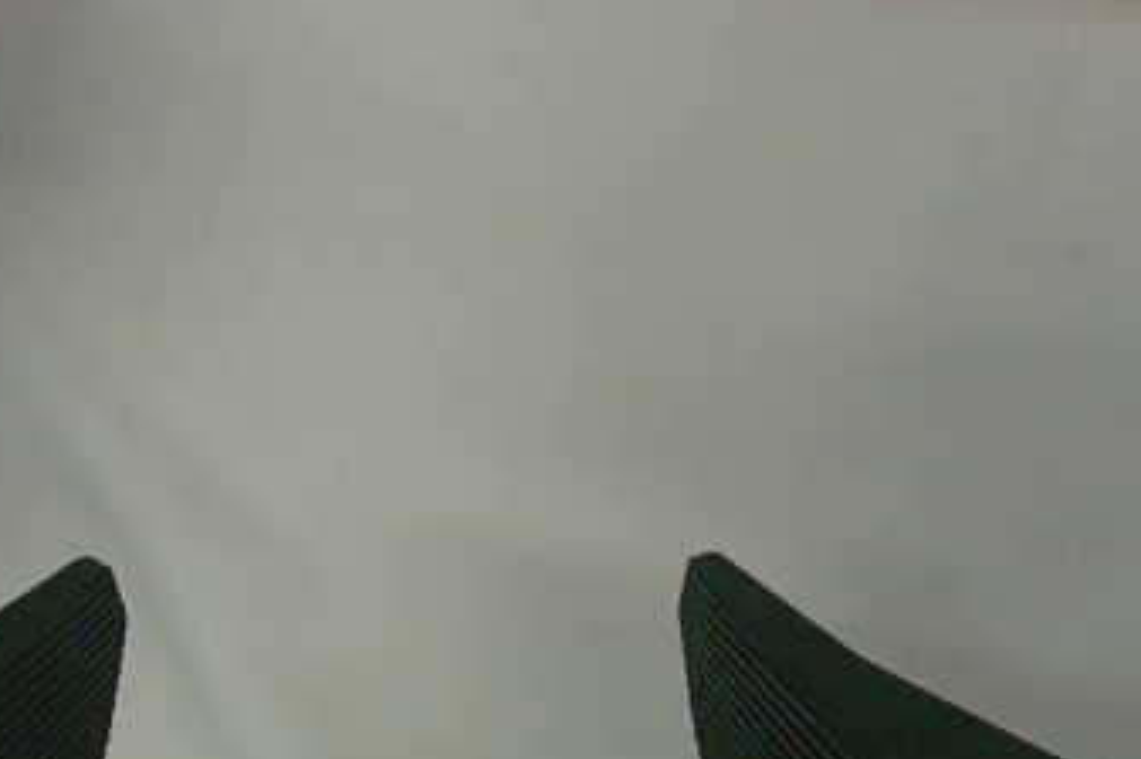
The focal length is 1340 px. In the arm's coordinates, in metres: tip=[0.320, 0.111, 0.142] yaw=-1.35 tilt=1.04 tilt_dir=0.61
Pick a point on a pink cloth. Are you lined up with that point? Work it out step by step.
Pink cloth: pixel (854, 89)
Where the gripper would land if it went straight down: (775, 540)
Gap right in the image ≈ 0.018 m
Gap up in the image ≈ 0.082 m
Image right, in the arm's axes = (cos(yaw), sin(yaw)) = (cos(-1.35), sin(-1.35)) = (0.219, -0.976)
Image up, in the arm's axes = (-sin(yaw), cos(yaw)) = (0.976, 0.219)
Move = gap right × image right + gap up × image up = 0.018 × (0.219, -0.976) + 0.082 × (0.976, 0.219) = (0.084, 0.000) m
Goal = tip + move = (0.320, 0.111) + (0.084, 0.000) = (0.404, 0.111) m
Length of the move = √(0.084² + 0.000²) = 0.084 m
Lined up (within 0.02 m)? 0.084 ≥ 0.02, so no
